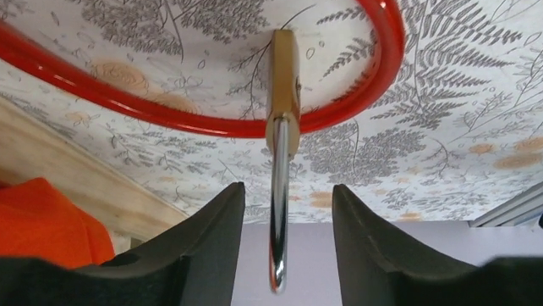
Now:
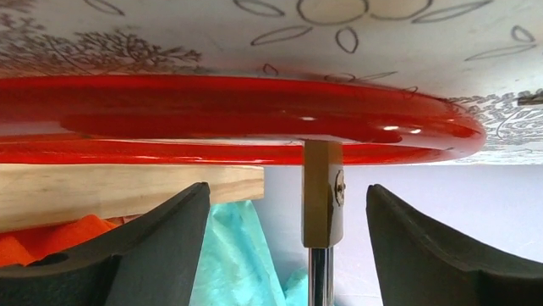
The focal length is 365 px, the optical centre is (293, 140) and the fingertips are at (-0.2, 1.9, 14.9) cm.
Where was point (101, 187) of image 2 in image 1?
[48, 166]
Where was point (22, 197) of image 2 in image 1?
out of view
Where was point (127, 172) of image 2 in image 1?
[75, 164]
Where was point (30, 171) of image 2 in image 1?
out of view
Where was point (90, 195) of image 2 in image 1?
[36, 169]
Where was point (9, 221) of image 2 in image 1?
out of view
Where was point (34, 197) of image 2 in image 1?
out of view
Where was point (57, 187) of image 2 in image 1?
[7, 145]
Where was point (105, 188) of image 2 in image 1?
[52, 169]
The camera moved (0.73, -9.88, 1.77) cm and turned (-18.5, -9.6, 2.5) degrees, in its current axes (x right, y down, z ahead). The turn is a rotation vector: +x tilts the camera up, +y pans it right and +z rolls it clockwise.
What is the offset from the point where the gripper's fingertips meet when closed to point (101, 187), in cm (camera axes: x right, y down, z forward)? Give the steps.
In image 1: (48, 166)
Lens distortion: small
Without the rotation = (48, 166) rotated by (18.5, 9.6, -2.5) degrees = (123, 58)
Shift in y = 58 - 187 = -129 px
Pixels from centre = 58 - 140 = -82 px
Depth = (focal length * move down - pixels from centre * move ahead) / shift = (365 * (-9.88) - (-82) * 1.77) / (-129) = (-3606.2 - (-145.14)) / (-129) = -3461.06 / (-129) = 26.8 cm
Right of the camera ≈ -14.3 cm
Down from the camera ≈ 3.5 cm
From the fingertips = (right, down, depth) - fingertips = (-14.3, 3.5, 26.8) - (-0.2, 1.9, 14.9) = (-14.1, 1.6, 11.9) cm
Is that point where the fingertips would close? no
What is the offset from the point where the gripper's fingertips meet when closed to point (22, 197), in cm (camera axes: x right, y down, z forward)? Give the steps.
In image 1: out of view, so can't triangulate
Depth by eye ≈ 21.1 cm
Right of the camera ≈ -15.9 cm
Down from the camera ≈ 3.3 cm
From the fingertips = (right, down, depth) - fingertips = (-15.9, 3.3, 21.1) - (-0.2, 1.9, 14.9) = (-15.7, 1.4, 6.2) cm
Is that point where the fingertips would close? no
